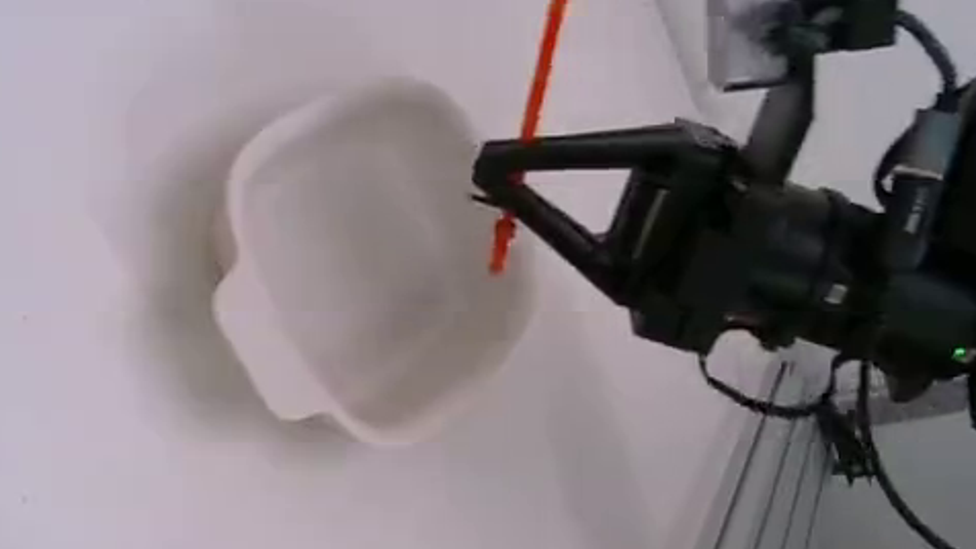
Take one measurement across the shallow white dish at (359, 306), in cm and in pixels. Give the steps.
Physical span ≈ 14.9 cm
Opposite edges: (294, 111), (434, 429)
Span in pixels = √((434 - 294)² + (429 - 111)²) = 347 px
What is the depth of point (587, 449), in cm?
53.2
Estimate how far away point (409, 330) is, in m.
0.413
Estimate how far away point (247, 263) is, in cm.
29.1
